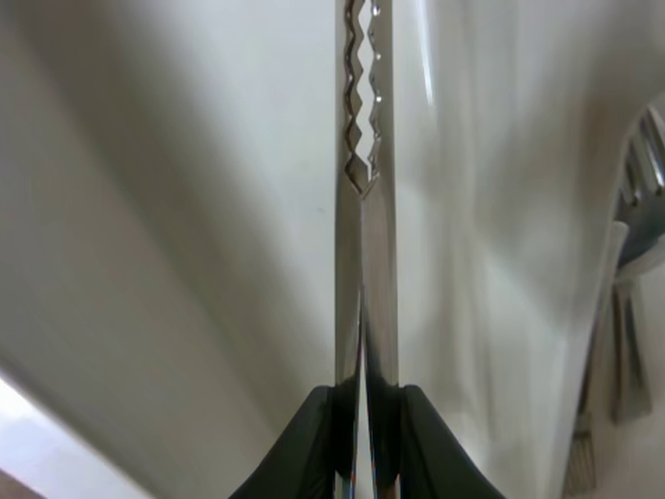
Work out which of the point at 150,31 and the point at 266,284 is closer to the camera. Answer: The point at 150,31.
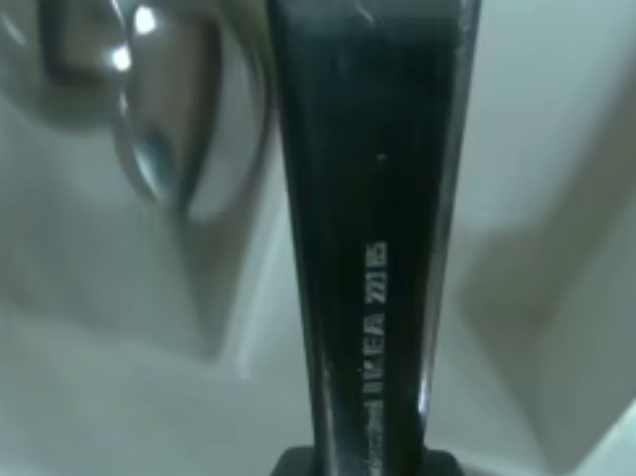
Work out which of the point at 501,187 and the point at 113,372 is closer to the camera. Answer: The point at 501,187.
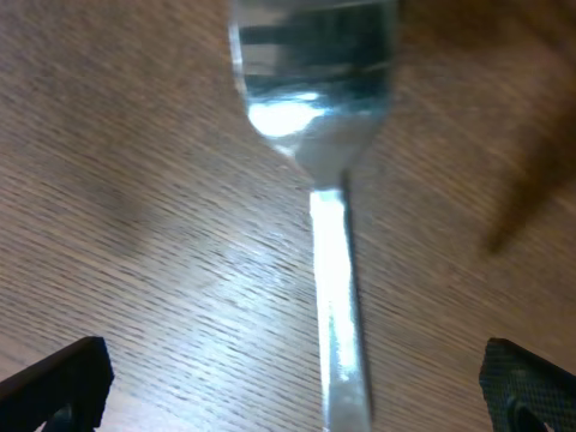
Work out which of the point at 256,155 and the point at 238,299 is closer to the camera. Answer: The point at 256,155.
